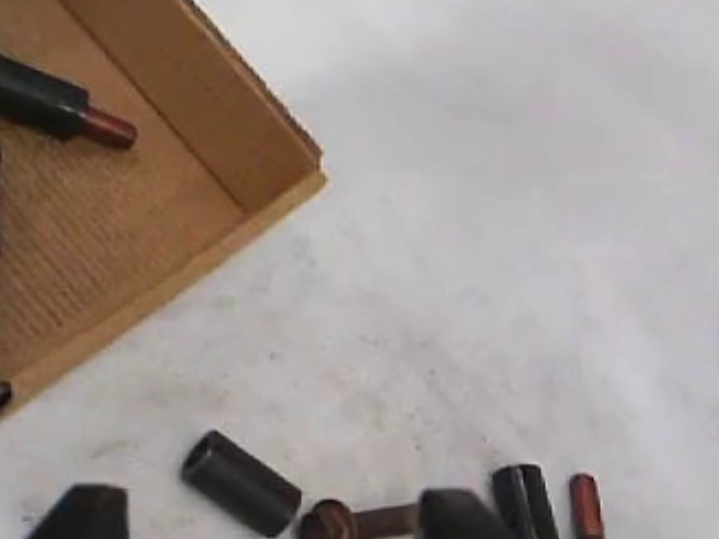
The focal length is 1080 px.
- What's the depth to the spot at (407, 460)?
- 0.383 m
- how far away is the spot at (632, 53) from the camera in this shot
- 0.649 m
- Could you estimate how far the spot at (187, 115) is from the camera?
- 0.393 m
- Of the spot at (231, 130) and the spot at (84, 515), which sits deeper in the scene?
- the spot at (231, 130)
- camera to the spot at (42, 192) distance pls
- 0.346 m
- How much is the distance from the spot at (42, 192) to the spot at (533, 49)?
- 0.322 m
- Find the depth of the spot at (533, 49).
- 0.586 m
